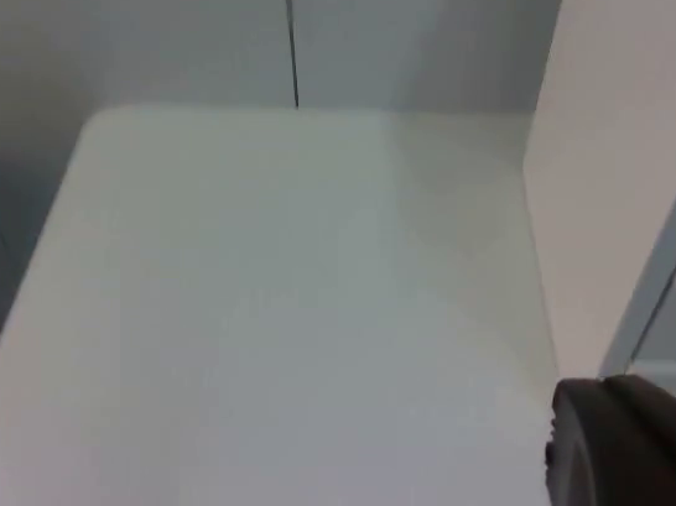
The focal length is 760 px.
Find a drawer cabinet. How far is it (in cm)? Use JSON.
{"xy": [614, 135], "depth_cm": 44.7}
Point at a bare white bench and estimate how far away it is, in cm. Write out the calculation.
Position in the image: (275, 322)
Opposite edges: (14, 306), (544, 306)
Span in pixels = 544 − 14 = 530 px
Actual span ≈ 42.7 cm
Distance = focal length × actual span ÷ span in pixels = 760 × 42.7 ÷ 530 = 61.2 cm
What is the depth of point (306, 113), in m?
0.768
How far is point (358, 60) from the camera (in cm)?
71.7
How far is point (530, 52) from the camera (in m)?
0.697
